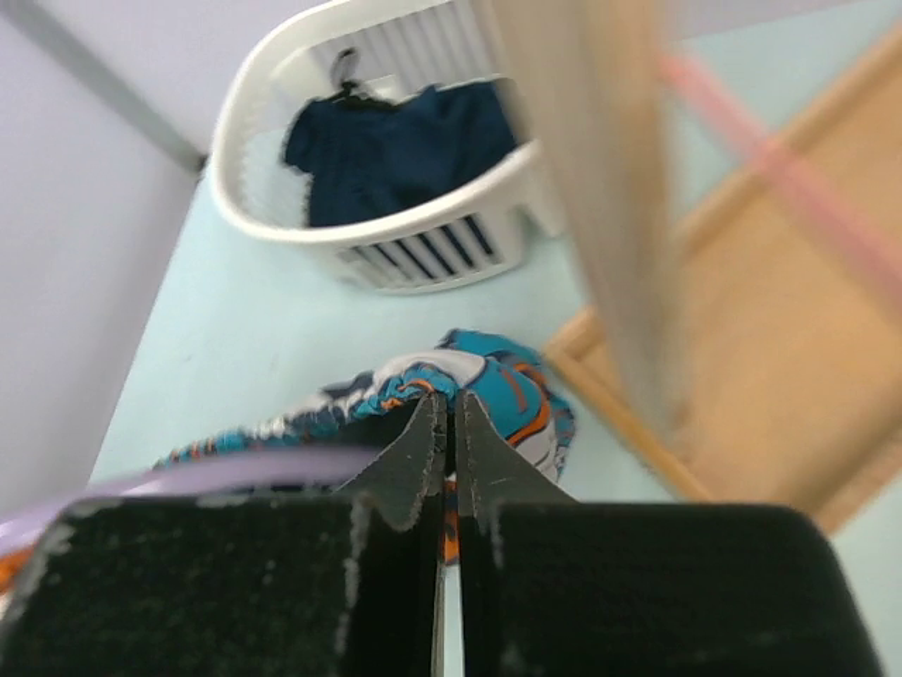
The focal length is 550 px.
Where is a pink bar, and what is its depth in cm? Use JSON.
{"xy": [871, 254], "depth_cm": 45.1}
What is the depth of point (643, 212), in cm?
16.1
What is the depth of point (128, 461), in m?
0.667
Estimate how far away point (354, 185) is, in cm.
58.9
